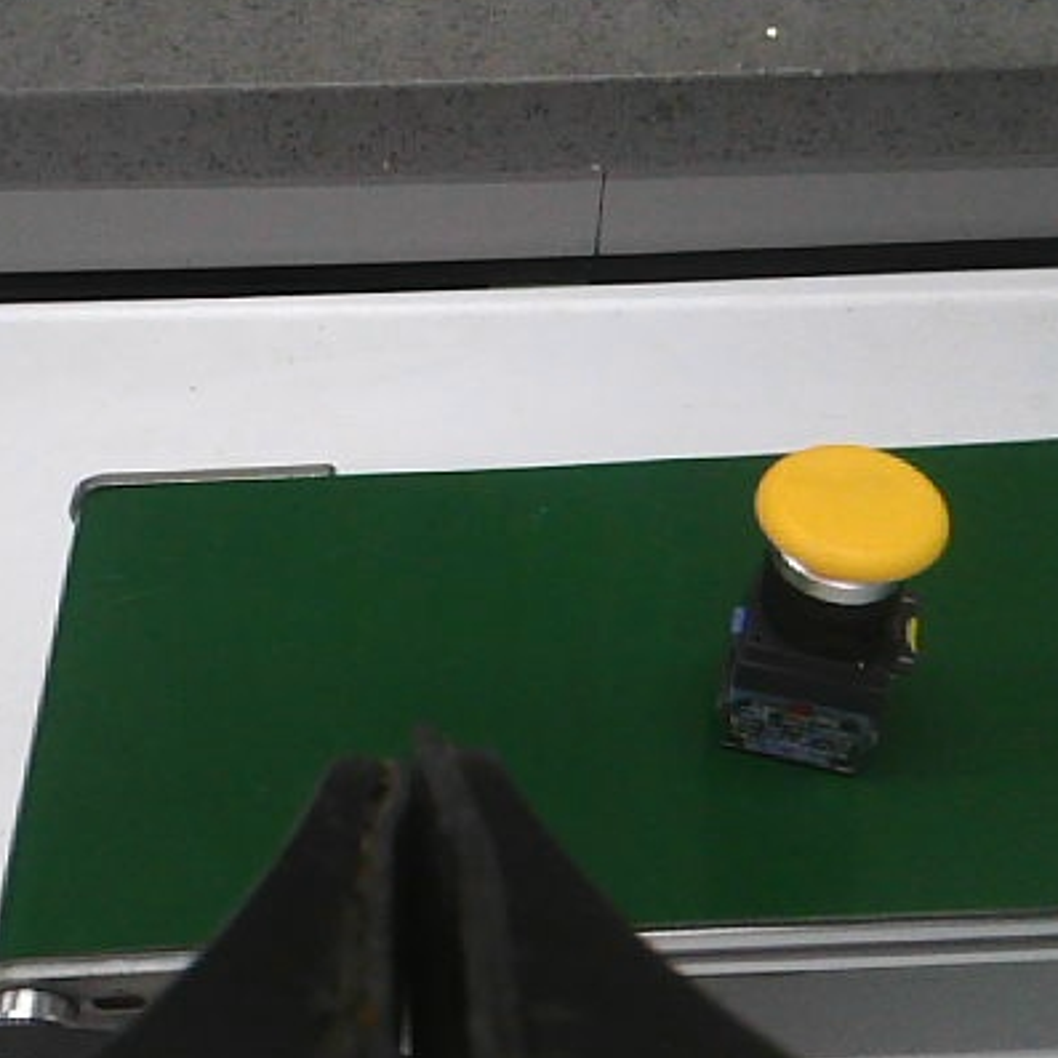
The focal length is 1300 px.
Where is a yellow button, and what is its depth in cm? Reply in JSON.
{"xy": [854, 513], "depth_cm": 27.1}
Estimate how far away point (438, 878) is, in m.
0.101
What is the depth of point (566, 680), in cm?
33.8
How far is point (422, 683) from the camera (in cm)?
33.9
